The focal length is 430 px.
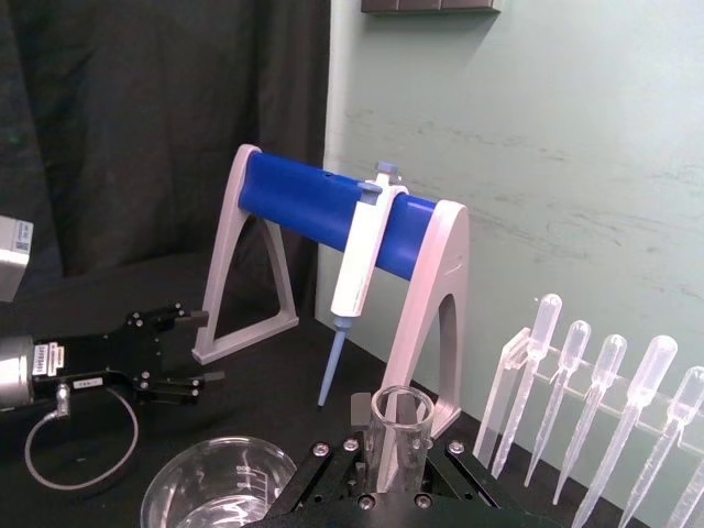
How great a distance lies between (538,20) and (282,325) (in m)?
0.590

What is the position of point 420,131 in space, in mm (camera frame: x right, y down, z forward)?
(131, -252, 816)

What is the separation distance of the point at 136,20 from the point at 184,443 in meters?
0.618

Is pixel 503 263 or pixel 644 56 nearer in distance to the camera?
pixel 644 56

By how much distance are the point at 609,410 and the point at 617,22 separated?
0.531 metres

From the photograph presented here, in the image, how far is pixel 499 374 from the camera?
1.077 feet

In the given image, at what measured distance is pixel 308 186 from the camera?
0.452 meters

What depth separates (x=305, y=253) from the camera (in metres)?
1.050

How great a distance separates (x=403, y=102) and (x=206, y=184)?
1.350ft

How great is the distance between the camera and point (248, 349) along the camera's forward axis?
61.2 cm

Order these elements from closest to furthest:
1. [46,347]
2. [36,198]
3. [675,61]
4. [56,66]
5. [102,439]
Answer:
[46,347] < [102,439] < [675,61] < [56,66] < [36,198]

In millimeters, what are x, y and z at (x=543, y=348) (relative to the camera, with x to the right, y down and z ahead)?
(144, 62, 321)

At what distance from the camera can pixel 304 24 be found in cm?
81.4

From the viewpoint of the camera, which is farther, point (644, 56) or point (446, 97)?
point (446, 97)

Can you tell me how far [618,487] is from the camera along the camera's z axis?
718mm

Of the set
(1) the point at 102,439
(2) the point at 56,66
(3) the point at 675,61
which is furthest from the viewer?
(2) the point at 56,66

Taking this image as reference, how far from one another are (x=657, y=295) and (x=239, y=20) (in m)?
0.801

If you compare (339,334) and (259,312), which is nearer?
(339,334)

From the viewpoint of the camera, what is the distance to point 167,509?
28.0 cm

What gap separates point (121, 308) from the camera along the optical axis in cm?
67.2

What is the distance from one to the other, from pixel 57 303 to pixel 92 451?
0.335m

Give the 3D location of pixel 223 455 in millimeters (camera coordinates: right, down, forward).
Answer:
(-91, 137, 309)

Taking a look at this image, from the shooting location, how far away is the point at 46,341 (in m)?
0.371
